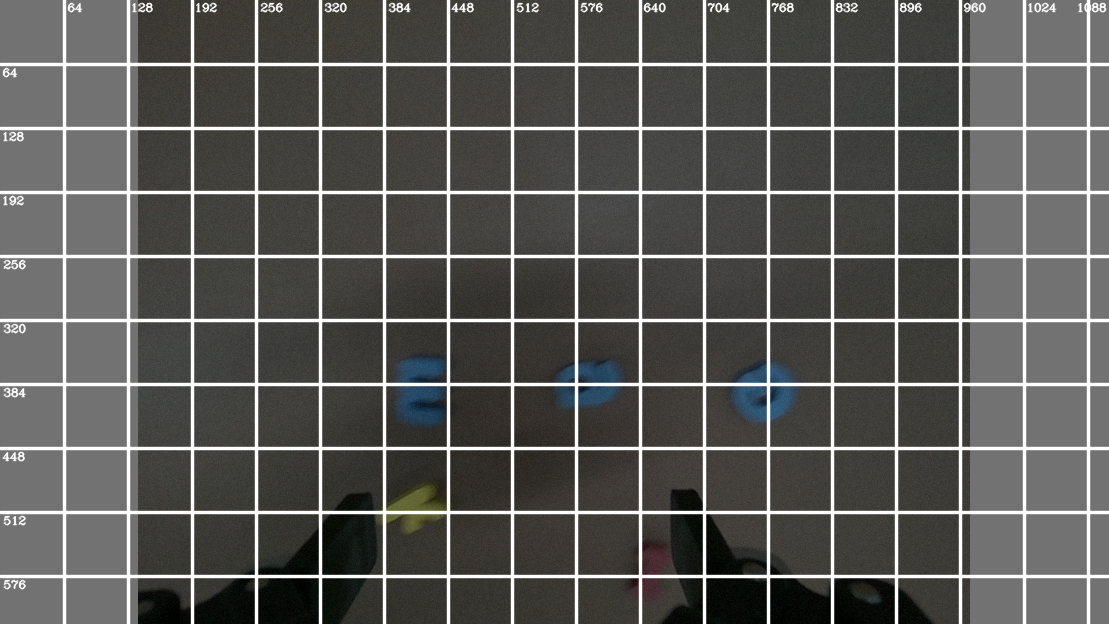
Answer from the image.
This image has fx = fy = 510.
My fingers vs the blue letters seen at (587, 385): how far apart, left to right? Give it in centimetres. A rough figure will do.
3 cm right.
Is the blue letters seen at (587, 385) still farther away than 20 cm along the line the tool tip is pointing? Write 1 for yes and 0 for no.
0
